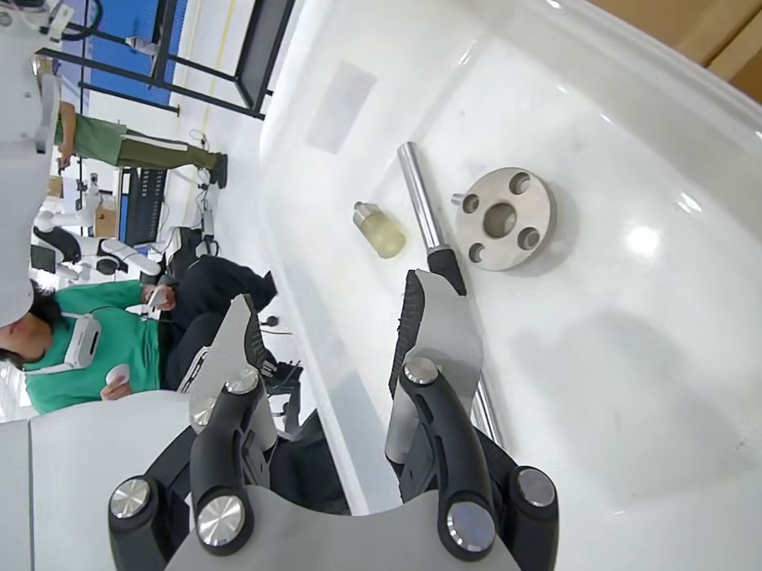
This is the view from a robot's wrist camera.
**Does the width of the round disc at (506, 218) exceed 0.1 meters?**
no

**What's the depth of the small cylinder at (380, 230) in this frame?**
27 centimeters

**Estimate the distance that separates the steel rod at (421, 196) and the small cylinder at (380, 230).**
4 centimeters

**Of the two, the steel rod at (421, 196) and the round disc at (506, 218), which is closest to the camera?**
the round disc

